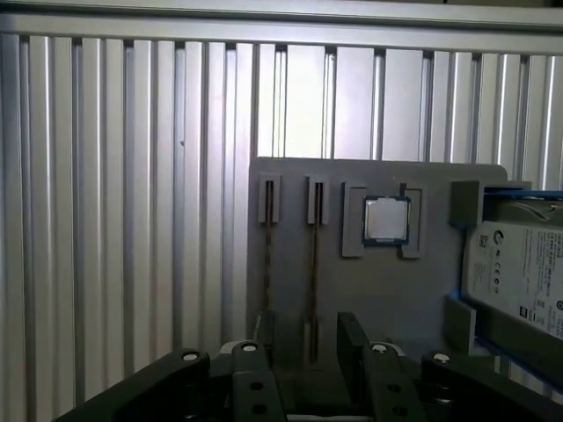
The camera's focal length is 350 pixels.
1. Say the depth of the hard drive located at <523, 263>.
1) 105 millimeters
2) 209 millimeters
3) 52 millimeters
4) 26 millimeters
2
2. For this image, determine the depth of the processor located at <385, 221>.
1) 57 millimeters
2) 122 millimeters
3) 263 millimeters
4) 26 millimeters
3
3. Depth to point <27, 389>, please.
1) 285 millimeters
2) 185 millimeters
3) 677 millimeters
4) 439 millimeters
1
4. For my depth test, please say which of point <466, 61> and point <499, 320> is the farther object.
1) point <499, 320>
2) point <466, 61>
2
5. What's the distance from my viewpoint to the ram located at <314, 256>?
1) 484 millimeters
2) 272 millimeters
2
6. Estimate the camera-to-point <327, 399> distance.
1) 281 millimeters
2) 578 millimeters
1
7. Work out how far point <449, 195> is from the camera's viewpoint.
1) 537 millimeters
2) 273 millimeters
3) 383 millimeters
2
